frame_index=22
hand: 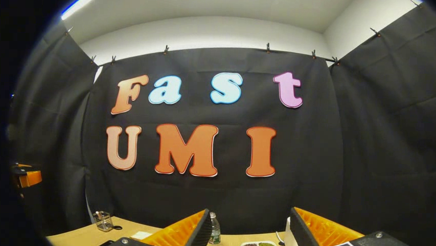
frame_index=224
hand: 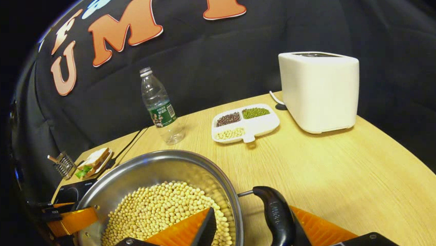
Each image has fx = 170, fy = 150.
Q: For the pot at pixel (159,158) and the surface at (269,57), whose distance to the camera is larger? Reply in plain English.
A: Between the pot at pixel (159,158) and the surface at (269,57), the object deeper in the scene is the surface at (269,57).
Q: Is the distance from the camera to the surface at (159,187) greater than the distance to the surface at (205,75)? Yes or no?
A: No
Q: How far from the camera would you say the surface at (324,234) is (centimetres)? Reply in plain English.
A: The distance from the camera to the surface at (324,234) comes out to 6.6 cm.
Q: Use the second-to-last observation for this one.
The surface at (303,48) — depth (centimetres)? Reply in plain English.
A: The camera sees the surface at (303,48) at a depth of 195.6 cm.
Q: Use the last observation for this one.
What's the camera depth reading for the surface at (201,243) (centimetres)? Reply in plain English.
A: By my estimate, the surface at (201,243) is 8.5 cm from the camera.
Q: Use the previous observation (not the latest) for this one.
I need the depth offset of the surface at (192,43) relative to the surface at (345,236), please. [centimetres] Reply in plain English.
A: With the surface at (345,236) set to zero depth, the surface at (192,43) sits at 190.6 cm.
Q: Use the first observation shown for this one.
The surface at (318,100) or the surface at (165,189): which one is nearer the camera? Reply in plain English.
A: Of the surface at (318,100) and the surface at (165,189), the one in front from the camera's view is the surface at (165,189).
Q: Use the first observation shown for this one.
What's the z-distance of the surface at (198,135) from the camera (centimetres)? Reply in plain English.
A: The z-distance from the camera to the surface at (198,135) is 97.5 cm.
